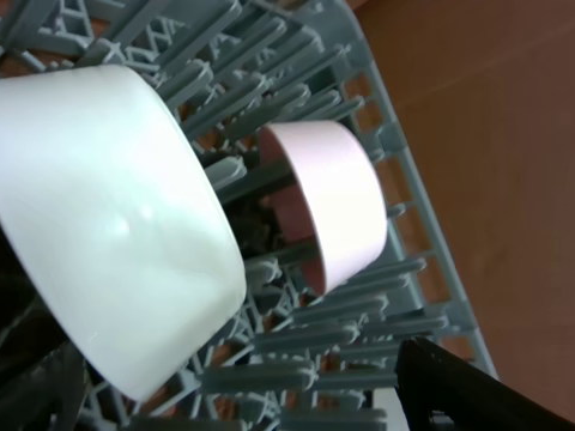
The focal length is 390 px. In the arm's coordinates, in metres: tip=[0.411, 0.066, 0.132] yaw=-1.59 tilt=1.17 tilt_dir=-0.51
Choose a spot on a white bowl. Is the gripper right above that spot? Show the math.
White bowl: pixel (101, 216)
Going straight down, the gripper lands at: (181, 365)
Error right in the image ≈ -0.038 m
Error up in the image ≈ 0.026 m
Image right, in the arm's axes = (cos(yaw), sin(yaw)) = (cos(-1.59), sin(-1.59)) = (-0.019, -1.000)
Image up, in the arm's axes = (-sin(yaw), cos(yaw)) = (1.000, -0.019)
Move = error right · image right + error up · image up = -0.038 · (-0.019, -1.000) + 0.026 · (1.000, -0.019) = (0.027, 0.038) m
Goal = tip + move = (0.411, 0.066) + (0.027, 0.038) = (0.438, 0.104) m
Distance to move = √(0.027² + 0.038²) = 0.047 m
Lined up (within 0.02 m)? 0.047 ≥ 0.02, so no
